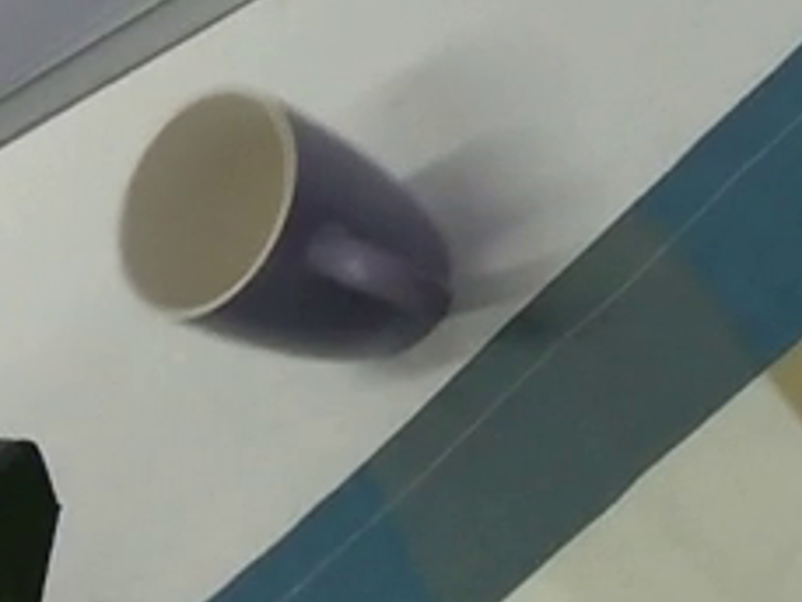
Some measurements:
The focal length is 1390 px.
Question: To approach the purple mug, should a gripper at the image's centre head left or right in the picture?
Answer: left

Question: Placing a thin print of this photo face up on a lightbox and looking down, which side would the purple mug appear on: right or left?
Answer: left

